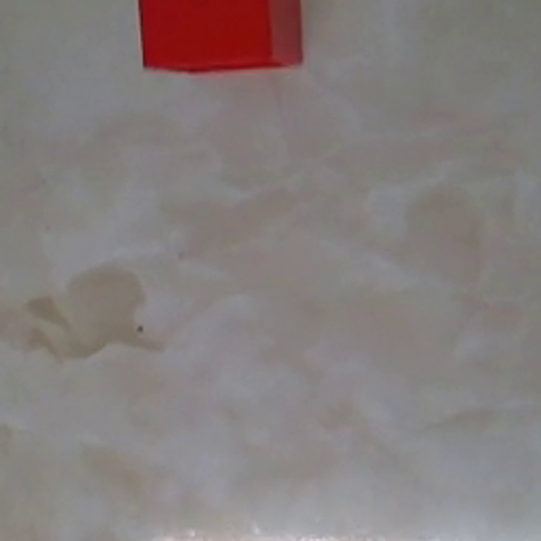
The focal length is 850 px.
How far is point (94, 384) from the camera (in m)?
0.27
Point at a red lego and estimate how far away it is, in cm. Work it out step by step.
Pixel: (210, 20)
Edges: (142, 16), (299, 4)
Size in the image = sqrt((299 - 142)^2 + (16 - 4)^2) = 157 px
Real size: about 3.9 cm
Depth = focal length * real size / size in the image = 850 * 3.9 / 157 = 21.1 cm
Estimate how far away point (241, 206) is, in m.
0.24
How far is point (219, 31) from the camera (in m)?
0.19
